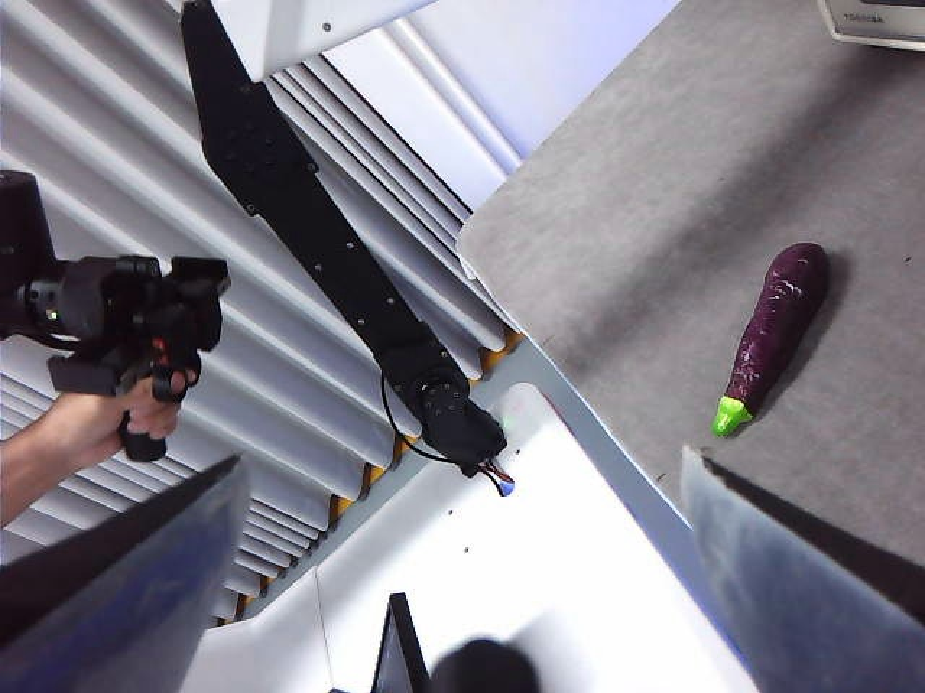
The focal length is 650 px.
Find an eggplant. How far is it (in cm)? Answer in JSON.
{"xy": [776, 329], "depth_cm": 49.3}
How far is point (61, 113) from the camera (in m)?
1.26
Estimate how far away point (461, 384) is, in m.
0.58
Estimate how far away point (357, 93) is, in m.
1.44
